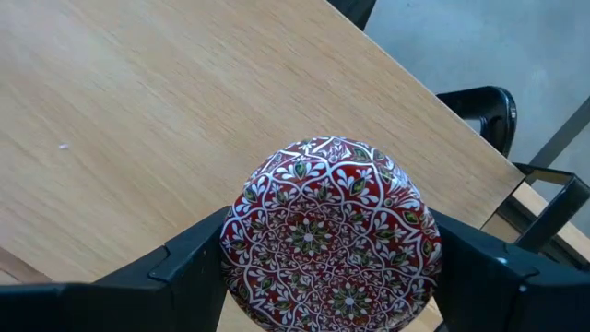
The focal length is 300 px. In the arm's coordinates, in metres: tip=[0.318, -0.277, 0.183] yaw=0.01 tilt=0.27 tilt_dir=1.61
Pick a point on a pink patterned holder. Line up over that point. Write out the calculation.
Pink patterned holder: pixel (330, 238)
Going straight down, the gripper lands at: (329, 218)
Offset right in the picture ≈ -0.002 m
Offset up in the picture ≈ 0.002 m
Picture right, in the arm's axes = (cos(yaw), sin(yaw)) = (cos(0.01), sin(0.01)) = (1.000, 0.010)
Picture up, in the arm's axes = (-sin(yaw), cos(yaw)) = (-0.010, 1.000)
Move = offset right × picture right + offset up × picture up = -0.002 × (1.000, 0.010) + 0.002 × (-0.010, 1.000) = (-0.002, 0.002) m
New position = tip + move = (0.318, -0.277) + (-0.002, 0.002) = (0.316, -0.275) m
Length of the move = √((-0.002)² + 0.002²) = 0.003 m
Lined up already (within 0.02 m)? 0.003 < 0.02, so yes
